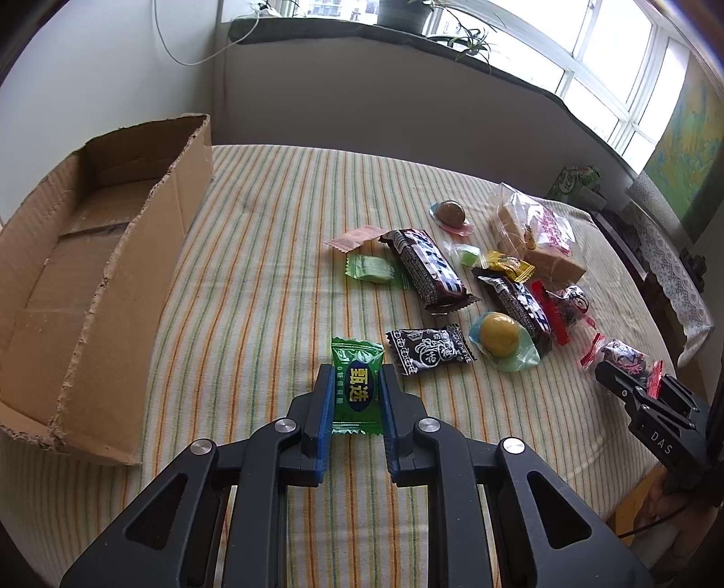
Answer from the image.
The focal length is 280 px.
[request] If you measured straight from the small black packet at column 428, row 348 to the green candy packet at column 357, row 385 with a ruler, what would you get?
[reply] Roughly 5.0 cm.
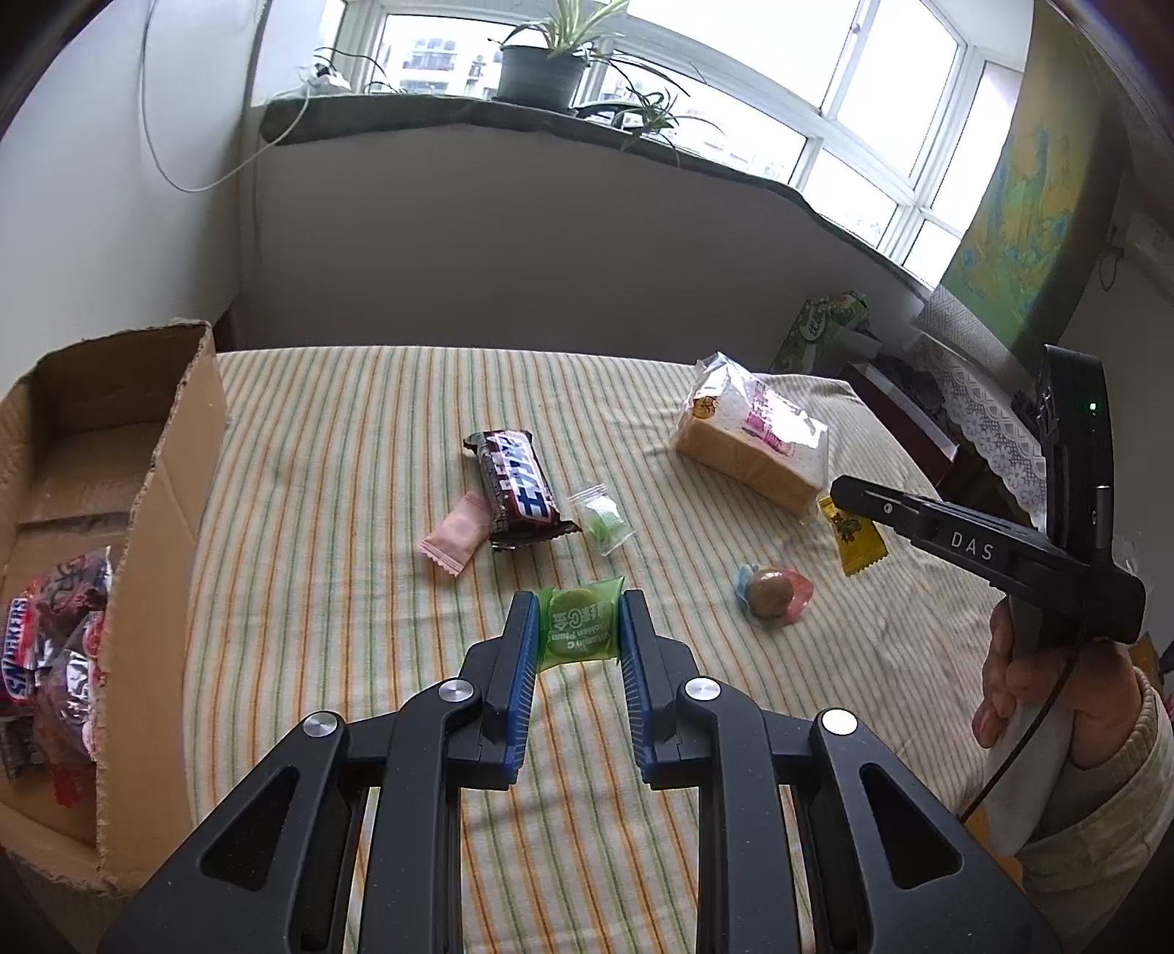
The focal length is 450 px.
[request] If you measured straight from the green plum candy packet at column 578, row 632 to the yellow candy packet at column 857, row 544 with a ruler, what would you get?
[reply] Roughly 17.0 cm.
